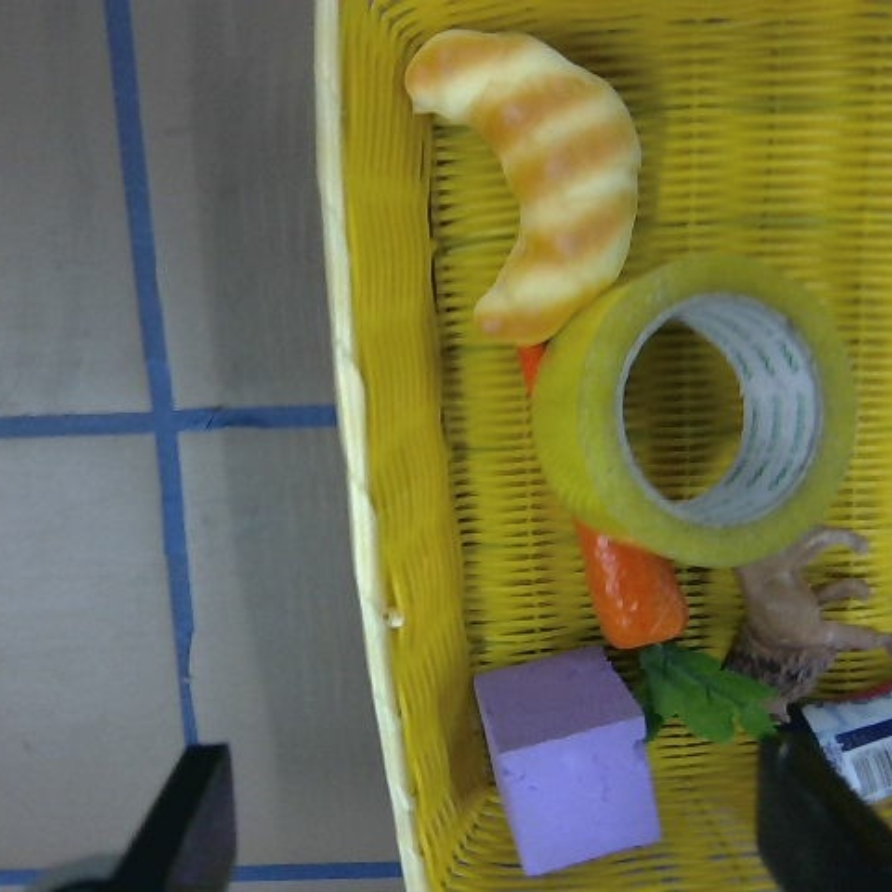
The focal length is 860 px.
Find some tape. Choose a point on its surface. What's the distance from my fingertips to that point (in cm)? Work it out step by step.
Where the fingertips would meet: at (489, 759), depth ≈ 16.0 cm
Tape: at (759, 316), depth ≈ 31.2 cm
Ahead = object depth - fingertip depth = 31.2 - 16.0 = 15.2 cm
Right of the fingertips ≈ 10.9 cm
Down from the fingertips ≈ -10.6 cm
Total distance = sqrt(ahead^2 + right^2 + down^2) = sqrt(15.2^2 + 10.9^2 + (-10.6)^2) = 21.5 cm
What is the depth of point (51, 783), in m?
0.426
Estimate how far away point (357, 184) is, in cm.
29.7
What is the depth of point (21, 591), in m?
0.398
